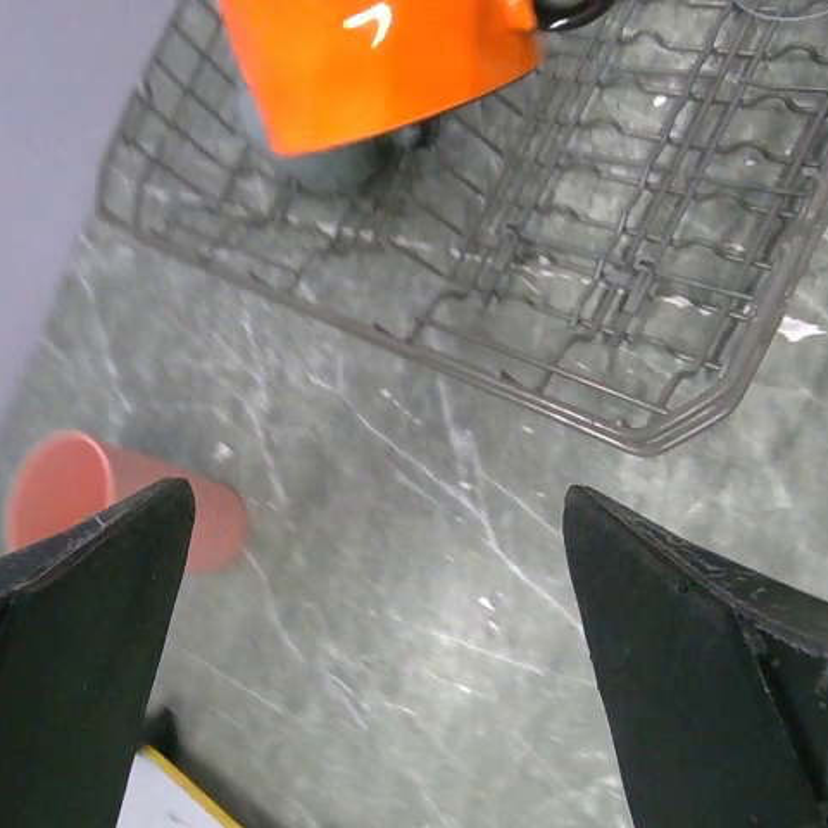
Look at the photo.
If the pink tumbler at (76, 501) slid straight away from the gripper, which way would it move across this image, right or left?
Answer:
left
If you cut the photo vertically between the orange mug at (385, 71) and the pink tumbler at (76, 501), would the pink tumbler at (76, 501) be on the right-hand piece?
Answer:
no
